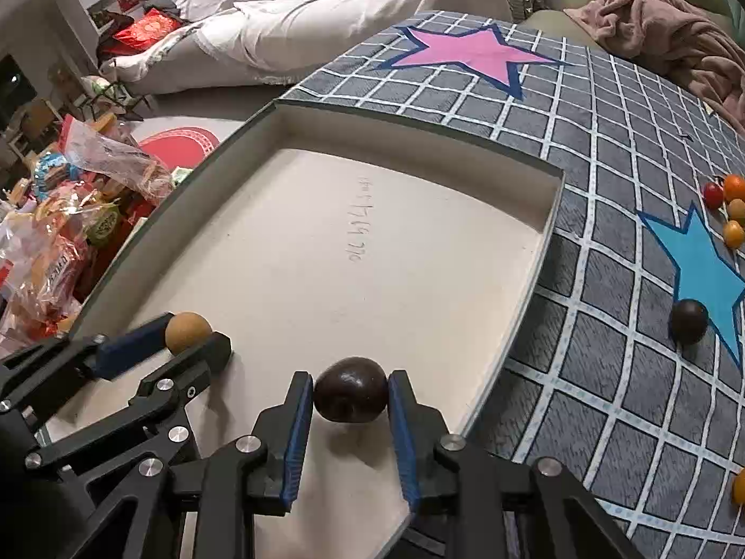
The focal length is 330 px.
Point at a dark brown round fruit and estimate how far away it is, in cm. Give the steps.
Location: (351, 397)
Edge pixels: (351, 357), (351, 423)
Span in the image = 423 - 357 = 66 px
Physical span: about 2.4 cm
Distance = focal length * physical span / span in the image = 330 * 2.4 / 66 = 12.0 cm
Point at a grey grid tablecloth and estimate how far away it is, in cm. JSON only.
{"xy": [596, 389], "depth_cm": 11.5}
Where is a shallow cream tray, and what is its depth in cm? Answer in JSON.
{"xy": [303, 256], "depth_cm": 17.7}
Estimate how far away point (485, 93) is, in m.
0.23
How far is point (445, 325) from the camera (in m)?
0.14
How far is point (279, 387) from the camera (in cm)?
14.6
